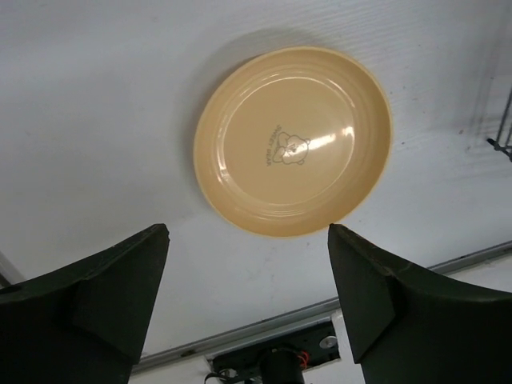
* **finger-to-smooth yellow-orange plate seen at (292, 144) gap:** 19.0 cm
